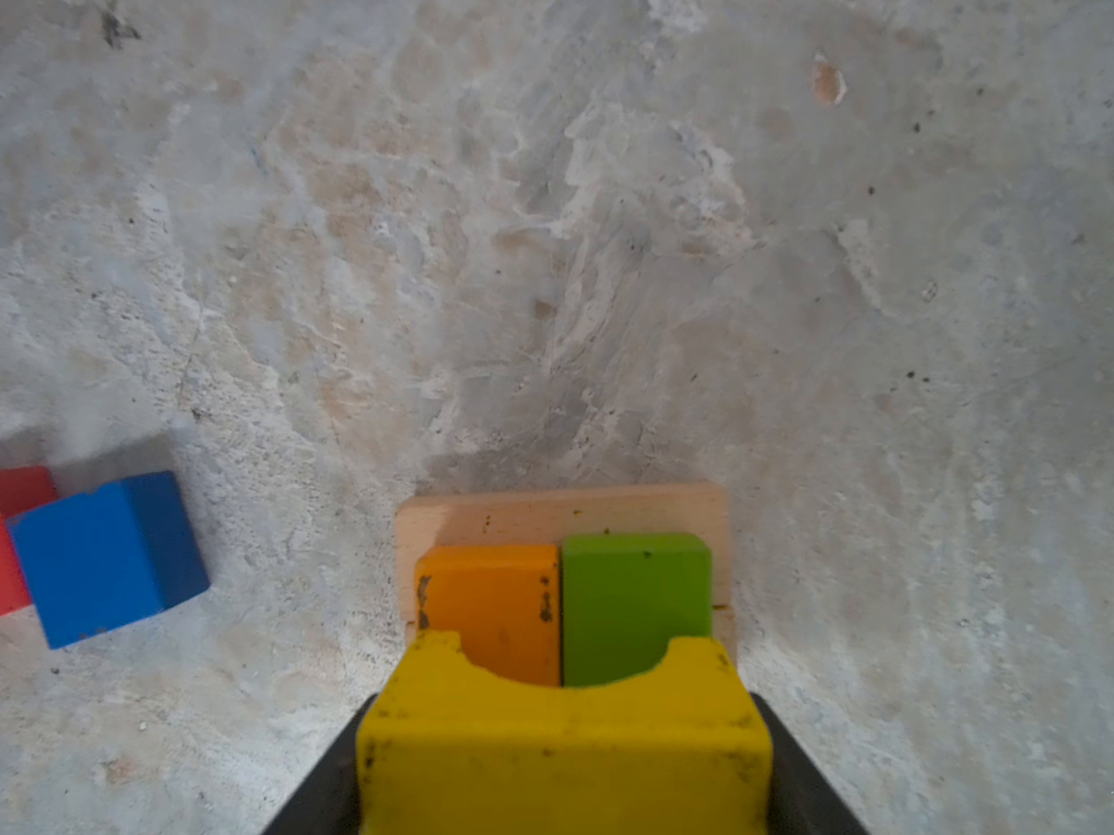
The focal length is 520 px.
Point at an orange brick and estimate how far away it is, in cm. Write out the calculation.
Position in the image: (491, 609)
Opposite edges: (417, 617), (558, 614)
Size in the image = √((558 - 417)² + (617 - 614)²) = 141 px
Actual size ≈ 2.8 cm
Distance from the camera = focal length · actual size / size in the image = 520 · 2.8 / 141 = 10.3 cm
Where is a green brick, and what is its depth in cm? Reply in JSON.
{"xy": [633, 602], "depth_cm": 10.2}
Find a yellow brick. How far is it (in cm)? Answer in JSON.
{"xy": [565, 738], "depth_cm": 7.2}
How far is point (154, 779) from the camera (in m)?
0.135
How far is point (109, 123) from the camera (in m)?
0.130
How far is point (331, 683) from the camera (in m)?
0.134
